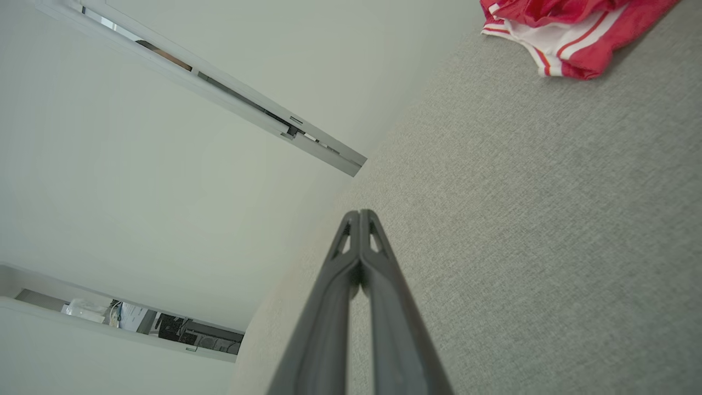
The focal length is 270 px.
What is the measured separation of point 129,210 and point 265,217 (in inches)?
17.06

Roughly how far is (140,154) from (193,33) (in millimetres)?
381

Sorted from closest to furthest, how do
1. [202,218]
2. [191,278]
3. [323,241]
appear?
[323,241], [202,218], [191,278]

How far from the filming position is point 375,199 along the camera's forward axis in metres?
0.360

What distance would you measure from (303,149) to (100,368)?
0.952 meters

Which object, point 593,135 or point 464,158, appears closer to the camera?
point 593,135

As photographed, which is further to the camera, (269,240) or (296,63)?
(269,240)

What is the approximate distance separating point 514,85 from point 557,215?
134 mm

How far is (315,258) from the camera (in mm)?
446

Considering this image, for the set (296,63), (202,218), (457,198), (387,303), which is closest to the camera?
(387,303)

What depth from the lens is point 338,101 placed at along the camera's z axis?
28.21 inches

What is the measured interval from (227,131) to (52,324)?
0.895 metres

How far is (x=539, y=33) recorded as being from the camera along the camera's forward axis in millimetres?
229

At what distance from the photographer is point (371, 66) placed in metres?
0.673

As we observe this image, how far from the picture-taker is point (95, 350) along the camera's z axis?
83.4cm

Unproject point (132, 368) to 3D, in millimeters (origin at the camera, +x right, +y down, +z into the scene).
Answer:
(-699, 557, 838)

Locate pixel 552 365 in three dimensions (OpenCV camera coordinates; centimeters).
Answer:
(10.7, 8.9, 13.7)

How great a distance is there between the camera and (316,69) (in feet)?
2.196

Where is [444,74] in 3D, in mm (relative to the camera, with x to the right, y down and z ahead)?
(130, -165, 367)

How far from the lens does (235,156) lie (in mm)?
784

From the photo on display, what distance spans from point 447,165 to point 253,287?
1049 mm

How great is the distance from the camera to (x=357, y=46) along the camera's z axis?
646 mm

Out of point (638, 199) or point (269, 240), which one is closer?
point (638, 199)
